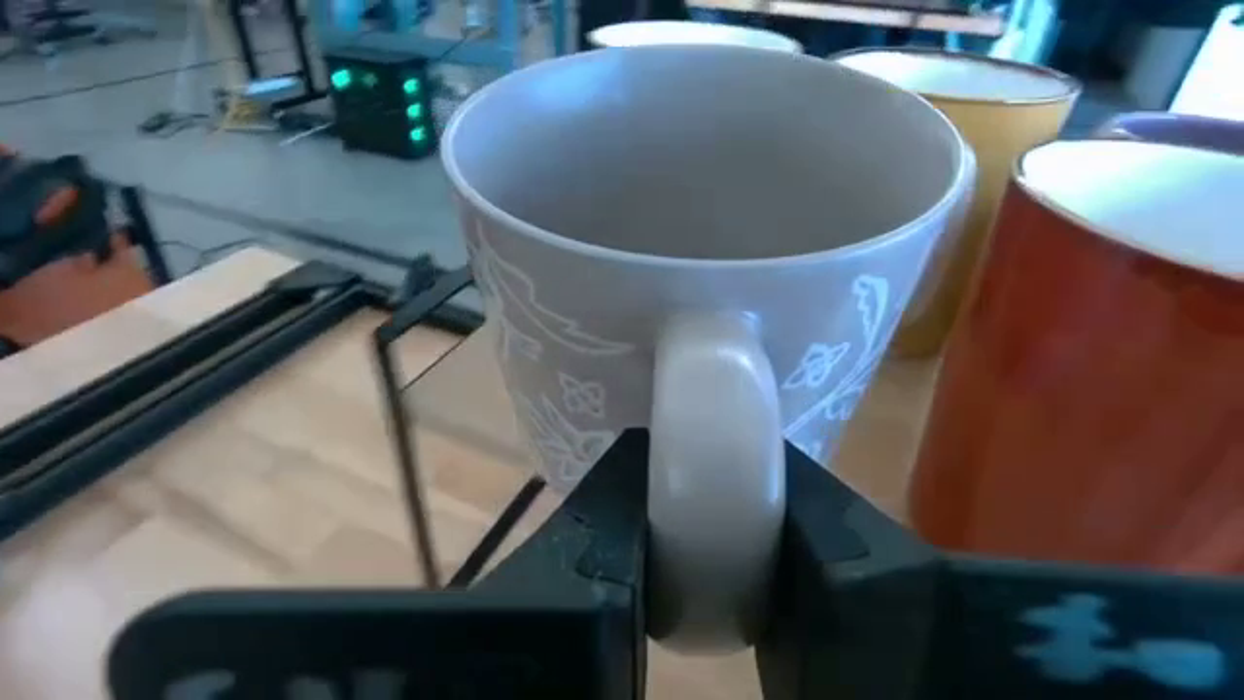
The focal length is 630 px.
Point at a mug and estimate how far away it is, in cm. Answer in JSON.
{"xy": [710, 191], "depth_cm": 17.7}
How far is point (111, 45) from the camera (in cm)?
437.3
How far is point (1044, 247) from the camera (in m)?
0.145
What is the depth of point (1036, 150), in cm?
16.3
